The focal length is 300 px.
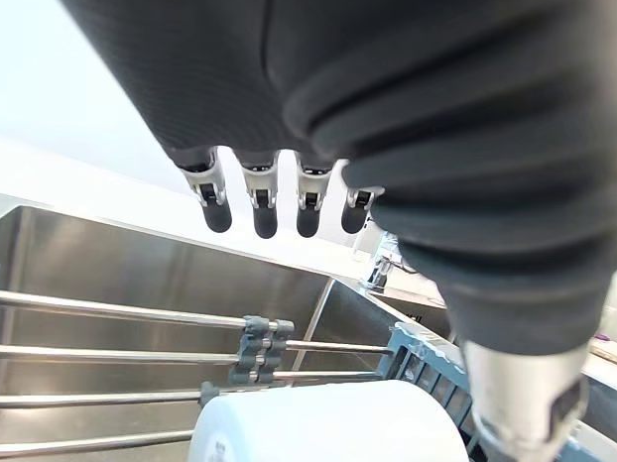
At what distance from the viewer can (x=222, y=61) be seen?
2.62 inches

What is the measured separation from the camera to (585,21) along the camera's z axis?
4.4cm

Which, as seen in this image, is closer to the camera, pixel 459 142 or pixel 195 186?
pixel 459 142

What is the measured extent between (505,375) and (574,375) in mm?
20

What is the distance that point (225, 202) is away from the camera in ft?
0.557

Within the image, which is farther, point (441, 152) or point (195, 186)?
point (195, 186)

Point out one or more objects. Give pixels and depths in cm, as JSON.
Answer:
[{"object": "cup", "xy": [328, 430], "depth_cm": 13.1}]

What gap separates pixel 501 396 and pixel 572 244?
0.062m

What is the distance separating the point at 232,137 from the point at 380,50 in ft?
0.156

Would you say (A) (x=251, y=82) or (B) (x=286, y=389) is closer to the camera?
(A) (x=251, y=82)

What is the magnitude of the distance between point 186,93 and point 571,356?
0.123 metres

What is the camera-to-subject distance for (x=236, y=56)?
6.5 centimetres

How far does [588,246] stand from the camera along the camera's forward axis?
59 mm

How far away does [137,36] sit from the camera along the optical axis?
2.47 inches

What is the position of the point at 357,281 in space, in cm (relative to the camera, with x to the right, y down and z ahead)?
(9.6, 9.6, 57.4)

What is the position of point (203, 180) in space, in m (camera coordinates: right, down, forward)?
(-0.049, -0.024, 0.144)

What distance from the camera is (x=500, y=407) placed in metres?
0.097

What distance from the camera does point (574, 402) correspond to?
0.308ft
